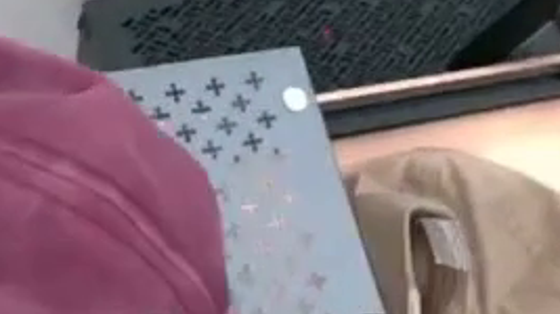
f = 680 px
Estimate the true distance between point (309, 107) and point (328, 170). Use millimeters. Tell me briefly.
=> Close to 26 mm.
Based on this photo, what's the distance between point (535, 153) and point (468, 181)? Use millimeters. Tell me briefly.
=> approx 79 mm
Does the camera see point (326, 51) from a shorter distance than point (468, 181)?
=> nope
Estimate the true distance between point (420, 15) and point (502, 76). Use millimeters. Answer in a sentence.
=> I get 400 mm.
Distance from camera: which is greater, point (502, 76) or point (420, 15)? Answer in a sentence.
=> Point (420, 15), it's more distant.
